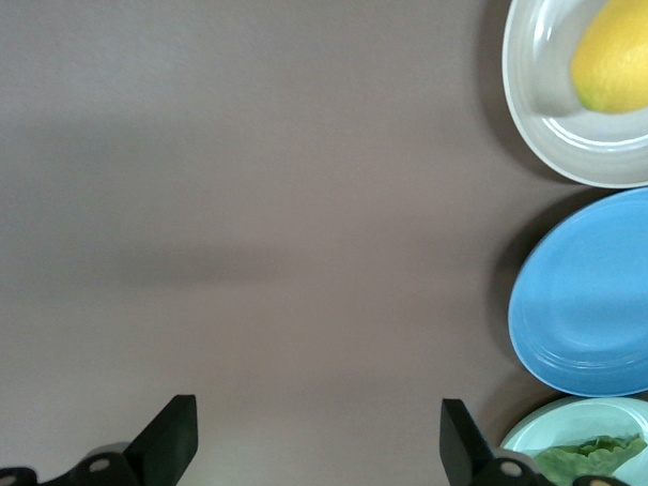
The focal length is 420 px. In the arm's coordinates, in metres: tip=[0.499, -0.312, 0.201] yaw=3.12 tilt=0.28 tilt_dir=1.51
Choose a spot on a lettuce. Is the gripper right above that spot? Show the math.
Lettuce: pixel (600, 455)
Going straight down, the gripper lands at: (334, 250)
Gap right in the picture ≈ 0.260 m
Gap up in the picture ≈ -0.216 m
Picture right, in the arm's axes = (cos(yaw), sin(yaw)) = (cos(3.12), sin(3.12)) = (-1.000, 0.022)
Picture up, in the arm's axes = (-sin(yaw), cos(yaw)) = (-0.022, -1.000)
Move = gap right × picture right + gap up × picture up = 0.260 × (-1.000, 0.022) + (-0.216) × (-0.022, -1.000) = (-0.255, 0.222) m
New position = tip + move = (0.499, -0.312) + (-0.255, 0.222) = (0.244, -0.090) m
Length of the move = √((-0.255)² + 0.222²) = 0.338 m
Lined up (within 0.02 m)? 0.338 ≥ 0.02, so no
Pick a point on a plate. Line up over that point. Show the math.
Plate: pixel (597, 300)
Going straight down, the gripper lands at: (334, 250)
Gap right in the picture ≈ 0.227 m
Gap up in the picture ≈ -0.048 m
Picture right, in the arm's axes = (cos(yaw), sin(yaw)) = (cos(3.12), sin(3.12)) = (-1.000, 0.022)
Picture up, in the arm's axes = (-sin(yaw), cos(yaw)) = (-0.022, -1.000)
Move = gap right × picture right + gap up × picture up = 0.227 × (-1.000, 0.022) + (-0.048) × (-0.022, -1.000) = (-0.226, 0.053) m
New position = tip + move = (0.499, -0.312) + (-0.226, 0.053) = (0.273, -0.259) m
Length of the move = √((-0.226)² + 0.053²) = 0.232 m
Lined up already (within 0.02 m)? 0.232 ≥ 0.02, so no
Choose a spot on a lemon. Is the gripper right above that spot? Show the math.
Lemon: pixel (628, 58)
Going straight down, the gripper lands at: (334, 250)
Gap right in the picture ≈ 0.177 m
Gap up in the picture ≈ 0.138 m
Picture right, in the arm's axes = (cos(yaw), sin(yaw)) = (cos(3.12), sin(3.12)) = (-1.000, 0.022)
Picture up, in the arm's axes = (-sin(yaw), cos(yaw)) = (-0.022, -1.000)
Move = gap right × picture right + gap up × picture up = 0.177 × (-1.000, 0.022) + 0.138 × (-0.022, -1.000) = (-0.180, -0.134) m
New position = tip + move = (0.499, -0.312) + (-0.180, -0.134) = (0.319, -0.446) m
Length of the move = √((-0.180)² + (-0.134)²) = 0.224 m
Lined up (within 0.02 m)? 0.224 ≥ 0.02, so no
